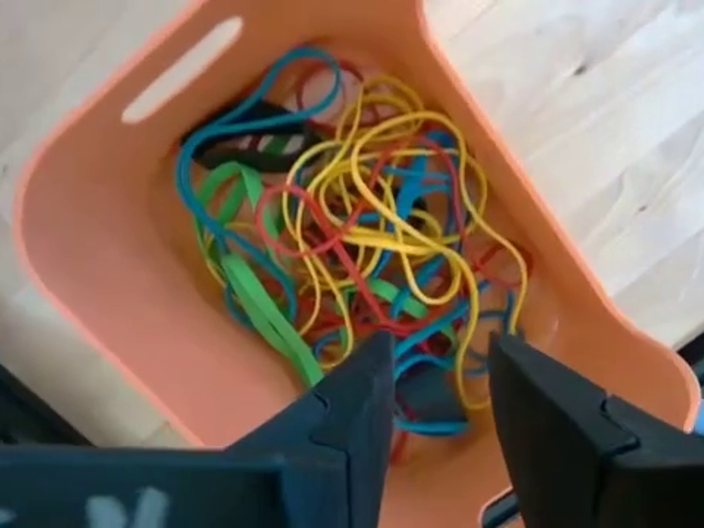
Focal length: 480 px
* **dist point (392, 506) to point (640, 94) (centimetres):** 21
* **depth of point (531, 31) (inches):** 8
